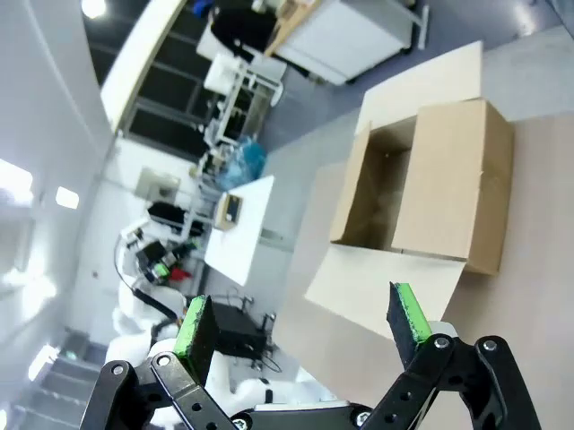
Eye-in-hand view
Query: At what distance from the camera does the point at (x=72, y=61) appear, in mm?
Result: 2119 mm
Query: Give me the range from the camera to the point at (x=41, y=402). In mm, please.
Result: 2394 mm
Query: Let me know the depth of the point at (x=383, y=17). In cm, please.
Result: 208.1 cm
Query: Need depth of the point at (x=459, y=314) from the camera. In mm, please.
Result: 464 mm
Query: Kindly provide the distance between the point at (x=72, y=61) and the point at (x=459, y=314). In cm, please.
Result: 305.2 cm
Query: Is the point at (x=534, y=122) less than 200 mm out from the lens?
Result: Nope
